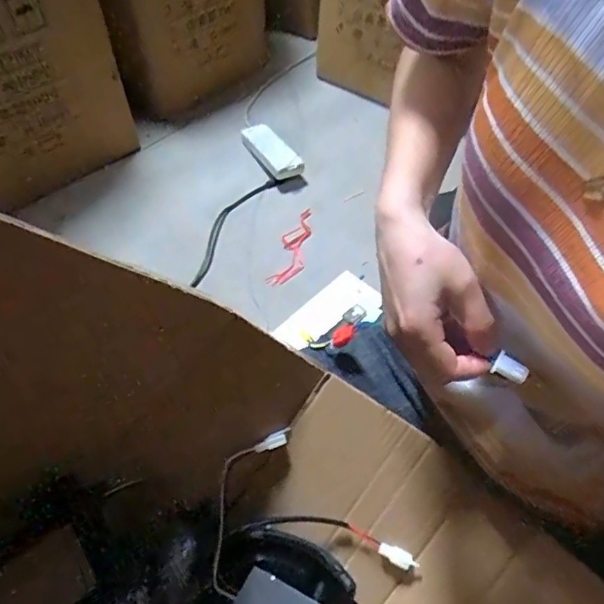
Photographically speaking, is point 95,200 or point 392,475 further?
point 95,200

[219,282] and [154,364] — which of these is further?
[219,282]

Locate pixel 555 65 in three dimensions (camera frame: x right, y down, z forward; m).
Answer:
(0.115, -0.107, 0.228)

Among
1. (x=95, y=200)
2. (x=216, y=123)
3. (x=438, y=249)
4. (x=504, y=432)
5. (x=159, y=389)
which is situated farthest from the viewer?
(x=216, y=123)

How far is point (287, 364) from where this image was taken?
457 millimetres

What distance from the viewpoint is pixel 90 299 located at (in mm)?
351

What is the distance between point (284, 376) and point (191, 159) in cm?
114.2

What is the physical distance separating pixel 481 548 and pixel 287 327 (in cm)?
44.3

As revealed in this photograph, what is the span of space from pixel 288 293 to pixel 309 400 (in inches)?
22.82

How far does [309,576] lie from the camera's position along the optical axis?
454 mm

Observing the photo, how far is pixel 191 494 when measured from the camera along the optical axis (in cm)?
44.7

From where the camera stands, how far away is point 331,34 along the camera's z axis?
1.31m

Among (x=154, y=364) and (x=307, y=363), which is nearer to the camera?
(x=154, y=364)

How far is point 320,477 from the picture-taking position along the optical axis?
47.7 cm

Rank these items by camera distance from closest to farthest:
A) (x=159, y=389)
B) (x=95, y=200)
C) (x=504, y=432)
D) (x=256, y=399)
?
(x=504, y=432)
(x=159, y=389)
(x=256, y=399)
(x=95, y=200)

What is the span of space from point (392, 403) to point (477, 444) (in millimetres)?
96

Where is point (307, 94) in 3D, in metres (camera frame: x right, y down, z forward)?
(0.017, -0.587, 1.431)

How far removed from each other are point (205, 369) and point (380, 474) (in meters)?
0.19

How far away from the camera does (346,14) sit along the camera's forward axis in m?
1.25

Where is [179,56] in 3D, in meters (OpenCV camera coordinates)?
(-0.282, -0.567, 1.166)

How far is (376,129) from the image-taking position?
1523 millimetres

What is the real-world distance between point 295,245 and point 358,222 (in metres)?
0.16

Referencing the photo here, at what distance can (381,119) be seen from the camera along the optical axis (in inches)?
60.69
